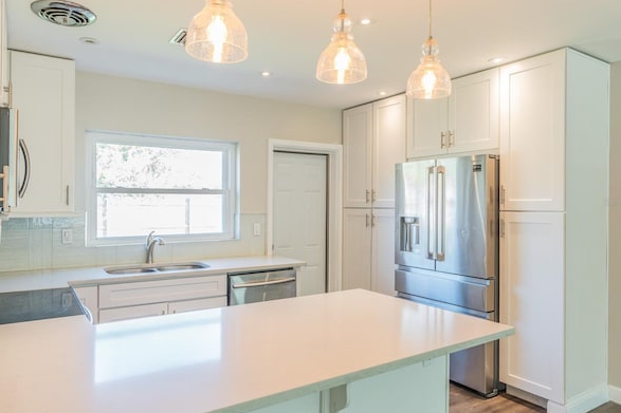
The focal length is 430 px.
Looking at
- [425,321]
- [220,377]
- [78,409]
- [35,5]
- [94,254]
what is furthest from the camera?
[94,254]

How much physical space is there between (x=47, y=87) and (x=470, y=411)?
140 inches

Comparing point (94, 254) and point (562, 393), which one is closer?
point (562, 393)

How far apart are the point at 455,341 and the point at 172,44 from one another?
2.33 m

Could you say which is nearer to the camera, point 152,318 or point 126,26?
point 152,318

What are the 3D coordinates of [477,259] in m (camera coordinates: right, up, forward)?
(1.17, -0.37, 3.03)

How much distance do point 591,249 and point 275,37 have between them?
250 cm

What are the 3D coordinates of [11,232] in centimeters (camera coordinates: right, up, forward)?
(-212, -19, 300)

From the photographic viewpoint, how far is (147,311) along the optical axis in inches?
116

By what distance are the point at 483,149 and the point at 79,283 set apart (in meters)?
2.92

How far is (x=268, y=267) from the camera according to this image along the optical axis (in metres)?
3.42

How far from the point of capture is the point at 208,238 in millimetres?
3881

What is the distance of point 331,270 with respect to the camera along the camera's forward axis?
4.59 meters

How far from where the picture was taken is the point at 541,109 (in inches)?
111

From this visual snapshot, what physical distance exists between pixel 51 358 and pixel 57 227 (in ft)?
7.23

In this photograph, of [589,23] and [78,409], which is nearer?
[78,409]

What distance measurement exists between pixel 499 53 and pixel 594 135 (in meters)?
0.86

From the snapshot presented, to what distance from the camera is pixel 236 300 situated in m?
3.26

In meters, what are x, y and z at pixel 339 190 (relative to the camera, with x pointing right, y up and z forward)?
(0.30, 0.17, 4.53)

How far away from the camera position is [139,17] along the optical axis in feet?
7.46

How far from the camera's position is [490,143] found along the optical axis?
3.13m

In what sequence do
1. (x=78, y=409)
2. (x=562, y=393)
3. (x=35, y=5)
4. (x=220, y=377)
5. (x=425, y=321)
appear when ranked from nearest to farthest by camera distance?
(x=78, y=409)
(x=220, y=377)
(x=425, y=321)
(x=35, y=5)
(x=562, y=393)

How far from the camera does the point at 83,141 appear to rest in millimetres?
3267
